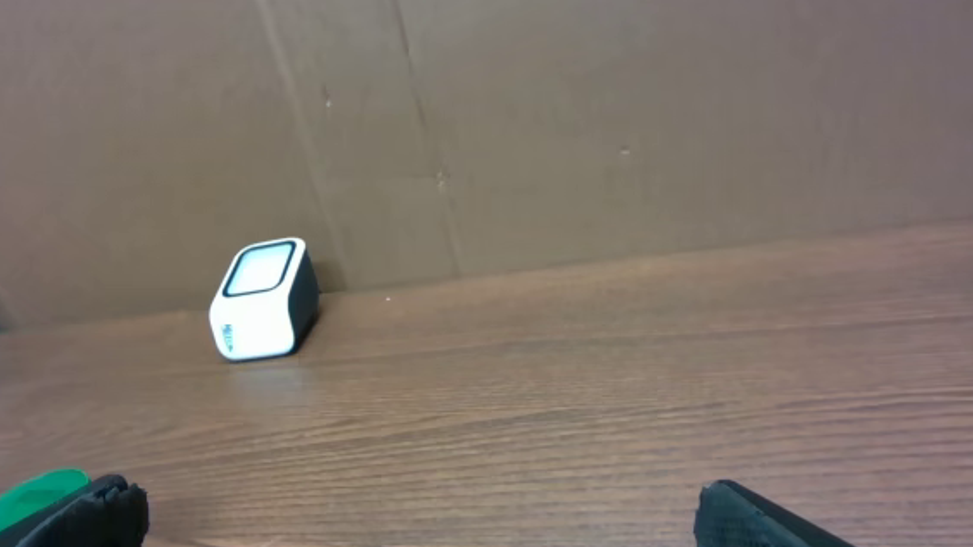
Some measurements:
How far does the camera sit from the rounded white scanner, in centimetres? 56.5 cm
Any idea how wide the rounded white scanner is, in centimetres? 11.6 cm
